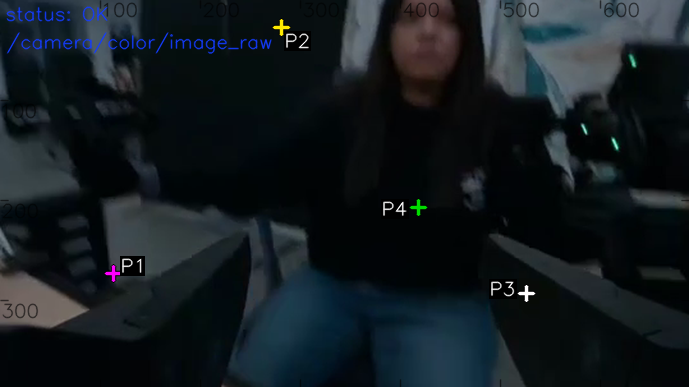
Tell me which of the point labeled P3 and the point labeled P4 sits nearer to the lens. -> The point labeled P3.
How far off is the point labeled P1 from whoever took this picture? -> Roughly 34.2 inches.
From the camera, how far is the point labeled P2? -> Roughly 93.5 inches.
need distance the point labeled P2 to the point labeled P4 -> Roughly 79.1 inches.
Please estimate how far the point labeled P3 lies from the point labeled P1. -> Roughly 37.6 inches.
